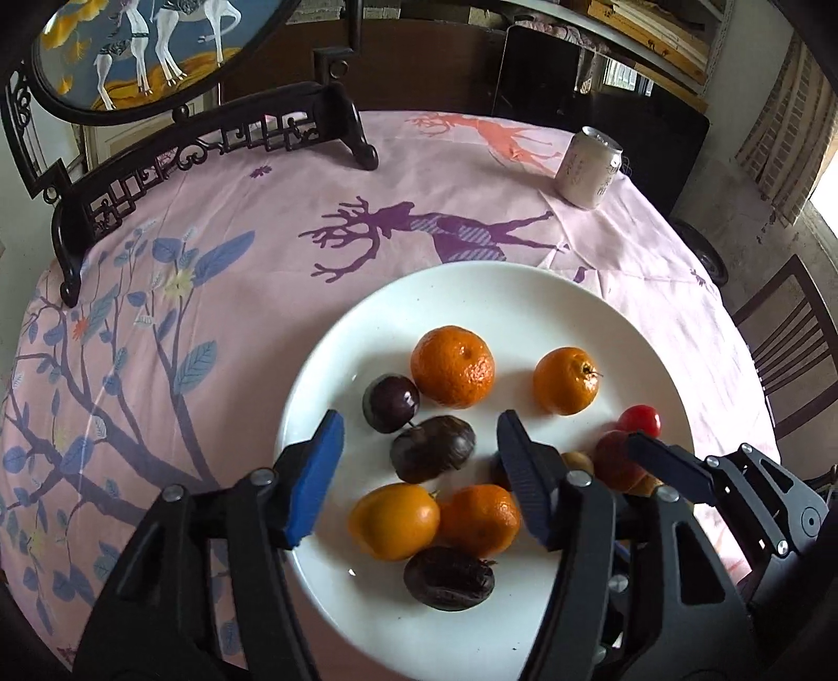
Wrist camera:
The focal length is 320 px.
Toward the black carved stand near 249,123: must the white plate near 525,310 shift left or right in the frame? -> Left
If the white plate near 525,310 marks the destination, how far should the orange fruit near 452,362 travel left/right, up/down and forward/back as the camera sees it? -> Right: 56 mm / up: 30 mm / forward: 55 mm
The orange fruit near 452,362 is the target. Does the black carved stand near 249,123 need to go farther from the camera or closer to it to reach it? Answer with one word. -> Closer
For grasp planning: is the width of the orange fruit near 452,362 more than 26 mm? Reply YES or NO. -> YES
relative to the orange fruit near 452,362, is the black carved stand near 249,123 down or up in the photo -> Up
